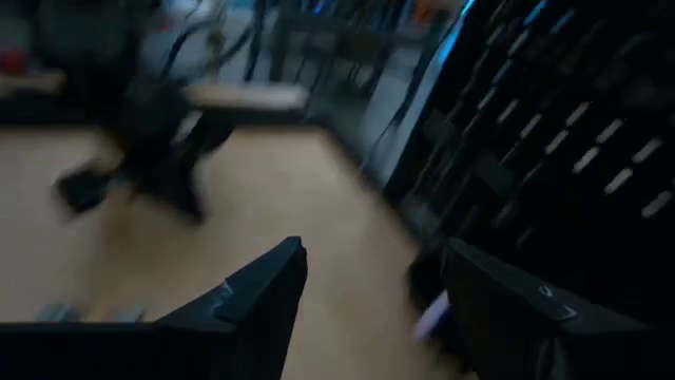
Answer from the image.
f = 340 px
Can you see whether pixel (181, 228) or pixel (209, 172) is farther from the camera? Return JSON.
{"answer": "pixel (209, 172)"}

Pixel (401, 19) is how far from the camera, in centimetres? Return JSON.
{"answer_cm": 253.5}

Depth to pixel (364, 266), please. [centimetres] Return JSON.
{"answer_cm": 43.4}

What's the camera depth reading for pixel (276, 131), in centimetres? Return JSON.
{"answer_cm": 64.6}

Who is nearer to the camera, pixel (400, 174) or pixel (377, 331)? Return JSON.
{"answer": "pixel (377, 331)"}

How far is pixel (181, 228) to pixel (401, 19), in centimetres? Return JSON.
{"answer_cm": 259.0}

